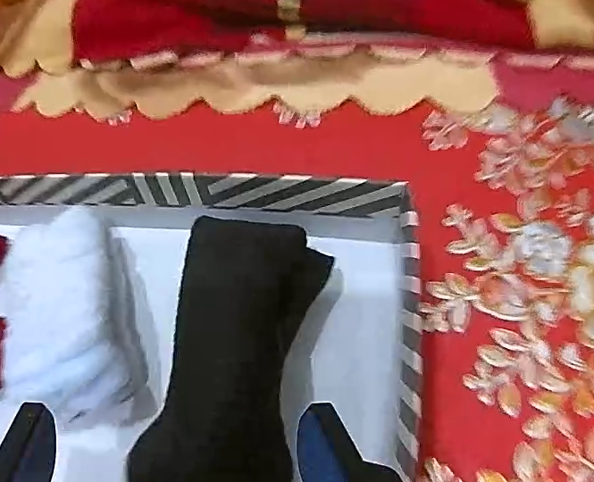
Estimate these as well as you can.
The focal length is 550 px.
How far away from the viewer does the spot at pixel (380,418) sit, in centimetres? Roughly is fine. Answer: 19
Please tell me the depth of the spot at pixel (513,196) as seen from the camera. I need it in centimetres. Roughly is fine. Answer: 23
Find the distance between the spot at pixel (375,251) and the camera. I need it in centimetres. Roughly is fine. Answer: 22
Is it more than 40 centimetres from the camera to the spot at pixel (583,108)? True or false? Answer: False.
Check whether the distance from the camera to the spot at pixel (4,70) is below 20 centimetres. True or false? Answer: False.
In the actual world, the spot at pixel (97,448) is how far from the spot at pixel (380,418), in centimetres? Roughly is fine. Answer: 11
